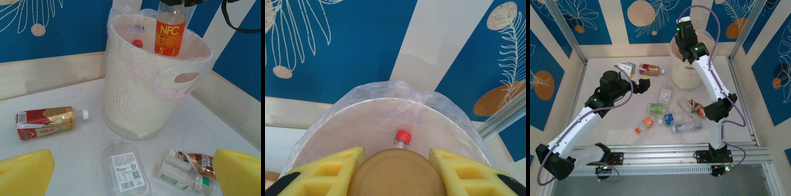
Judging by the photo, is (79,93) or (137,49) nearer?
(137,49)

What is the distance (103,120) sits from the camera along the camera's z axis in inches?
20.98

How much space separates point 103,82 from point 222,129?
0.521 m

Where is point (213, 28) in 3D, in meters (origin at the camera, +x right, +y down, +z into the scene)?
(0.356, -0.296, 0.680)

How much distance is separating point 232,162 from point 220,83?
73.6 cm

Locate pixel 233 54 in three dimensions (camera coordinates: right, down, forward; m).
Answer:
(0.418, -0.176, 0.648)

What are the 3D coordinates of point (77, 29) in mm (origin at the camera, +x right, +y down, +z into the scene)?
(-169, -216, 503)

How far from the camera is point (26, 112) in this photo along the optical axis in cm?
41.2

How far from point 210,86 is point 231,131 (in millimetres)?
223

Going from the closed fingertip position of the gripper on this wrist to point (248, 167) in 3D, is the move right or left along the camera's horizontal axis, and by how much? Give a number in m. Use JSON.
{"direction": "right", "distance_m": 0.050}

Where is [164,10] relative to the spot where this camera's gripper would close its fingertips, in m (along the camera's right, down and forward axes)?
(0.058, -0.190, 0.189)

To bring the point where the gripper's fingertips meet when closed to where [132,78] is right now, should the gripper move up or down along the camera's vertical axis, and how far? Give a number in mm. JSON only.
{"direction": "up", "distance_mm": 75}

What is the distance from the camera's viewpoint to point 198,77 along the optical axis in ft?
1.176

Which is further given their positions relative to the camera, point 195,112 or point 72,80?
point 195,112

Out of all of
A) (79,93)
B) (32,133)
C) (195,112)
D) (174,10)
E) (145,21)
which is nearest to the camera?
(174,10)

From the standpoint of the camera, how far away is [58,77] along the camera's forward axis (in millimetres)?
576

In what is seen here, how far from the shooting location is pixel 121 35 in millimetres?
470

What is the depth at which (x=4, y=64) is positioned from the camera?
44.6cm

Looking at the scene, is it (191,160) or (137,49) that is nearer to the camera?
(137,49)

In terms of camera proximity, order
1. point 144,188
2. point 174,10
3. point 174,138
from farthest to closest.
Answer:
1. point 174,138
2. point 144,188
3. point 174,10

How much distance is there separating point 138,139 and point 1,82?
17.49 inches

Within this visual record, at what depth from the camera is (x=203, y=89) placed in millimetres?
783

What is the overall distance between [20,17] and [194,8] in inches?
26.78

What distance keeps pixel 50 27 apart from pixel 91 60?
19.0cm

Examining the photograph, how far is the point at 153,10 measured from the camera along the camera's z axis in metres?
0.490

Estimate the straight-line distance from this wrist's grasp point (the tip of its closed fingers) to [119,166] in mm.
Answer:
315

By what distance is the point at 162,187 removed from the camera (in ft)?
1.359
